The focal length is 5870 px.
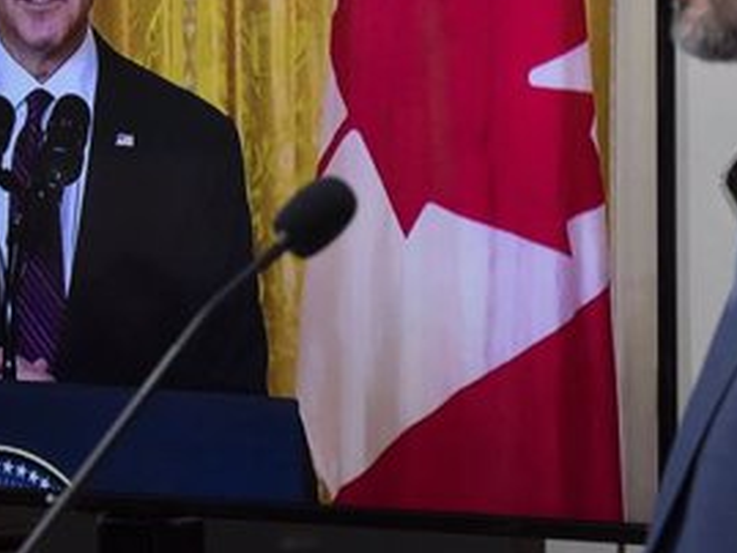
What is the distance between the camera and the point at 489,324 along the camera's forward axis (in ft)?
23.8

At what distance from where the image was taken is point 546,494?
7197mm

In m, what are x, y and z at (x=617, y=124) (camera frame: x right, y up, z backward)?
(0.30, 0.18, -7.09)

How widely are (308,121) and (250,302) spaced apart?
0.24 m

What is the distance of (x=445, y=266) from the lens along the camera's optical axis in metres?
7.25

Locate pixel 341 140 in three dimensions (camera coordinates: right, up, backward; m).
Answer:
(-0.03, 0.17, -7.34)

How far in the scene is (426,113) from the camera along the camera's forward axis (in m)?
7.24

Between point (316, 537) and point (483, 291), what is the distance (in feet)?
9.12

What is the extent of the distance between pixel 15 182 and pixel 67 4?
24 cm

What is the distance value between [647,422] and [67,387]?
812mm

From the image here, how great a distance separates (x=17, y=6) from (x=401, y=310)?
2.33ft

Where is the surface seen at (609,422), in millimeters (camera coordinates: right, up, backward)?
(294, -179, -7161)

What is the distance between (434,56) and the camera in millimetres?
7217

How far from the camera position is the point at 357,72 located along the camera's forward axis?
730 cm

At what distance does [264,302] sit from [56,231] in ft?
1.04

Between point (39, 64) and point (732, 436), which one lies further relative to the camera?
point (39, 64)

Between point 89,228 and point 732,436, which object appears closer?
point 732,436

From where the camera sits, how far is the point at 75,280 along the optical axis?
7509 mm

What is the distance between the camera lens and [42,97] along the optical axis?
7590mm

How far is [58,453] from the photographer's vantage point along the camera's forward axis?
7.50 m

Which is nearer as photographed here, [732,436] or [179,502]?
[732,436]
